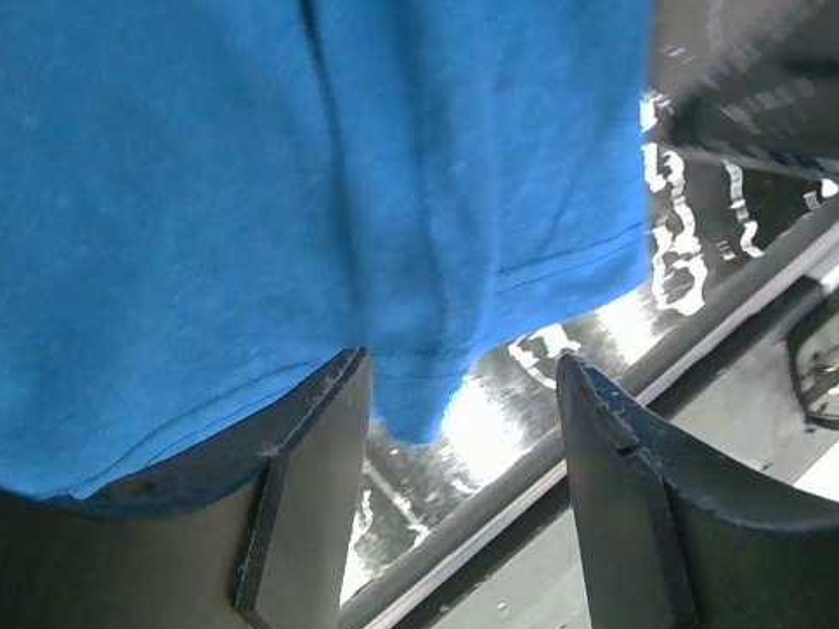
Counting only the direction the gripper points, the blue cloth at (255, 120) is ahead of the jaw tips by 49 millimeters.
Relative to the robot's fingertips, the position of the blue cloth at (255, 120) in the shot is higher.
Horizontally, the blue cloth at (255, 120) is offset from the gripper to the left.
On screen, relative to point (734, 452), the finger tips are higher.
